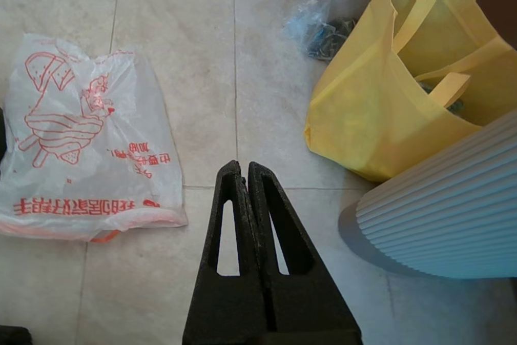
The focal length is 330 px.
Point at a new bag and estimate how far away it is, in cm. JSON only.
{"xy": [80, 148], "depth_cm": 61.1}
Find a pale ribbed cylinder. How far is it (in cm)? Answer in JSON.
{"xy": [459, 205], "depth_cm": 38.2}
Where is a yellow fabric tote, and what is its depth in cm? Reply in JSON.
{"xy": [377, 102], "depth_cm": 54.0}
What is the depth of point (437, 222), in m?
0.42
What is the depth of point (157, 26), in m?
0.83
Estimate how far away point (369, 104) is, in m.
0.57
